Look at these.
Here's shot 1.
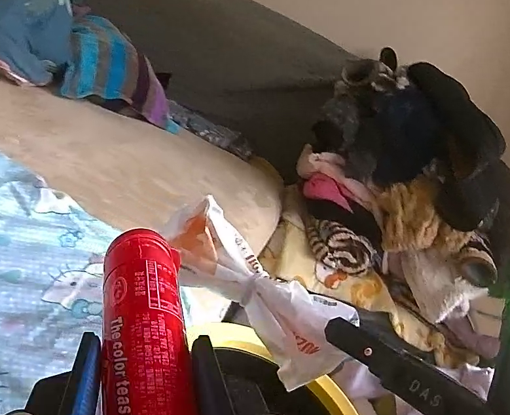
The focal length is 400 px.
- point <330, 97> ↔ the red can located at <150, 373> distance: 61 inches
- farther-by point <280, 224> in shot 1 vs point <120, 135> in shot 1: 9 inches
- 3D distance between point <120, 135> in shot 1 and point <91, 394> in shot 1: 37 inches
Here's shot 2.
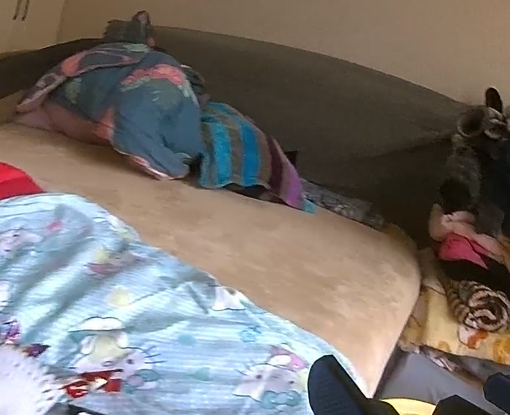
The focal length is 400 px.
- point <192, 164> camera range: 49 inches
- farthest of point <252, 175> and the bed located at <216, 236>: point <252, 175>
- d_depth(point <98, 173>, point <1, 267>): 25 inches
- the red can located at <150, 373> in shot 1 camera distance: 4 inches
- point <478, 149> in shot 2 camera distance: 44 inches
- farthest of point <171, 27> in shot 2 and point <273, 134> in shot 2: point <171, 27> in shot 2
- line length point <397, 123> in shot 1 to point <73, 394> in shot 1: 44 inches
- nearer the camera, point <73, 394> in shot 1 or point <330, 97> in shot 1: point <73, 394> in shot 1
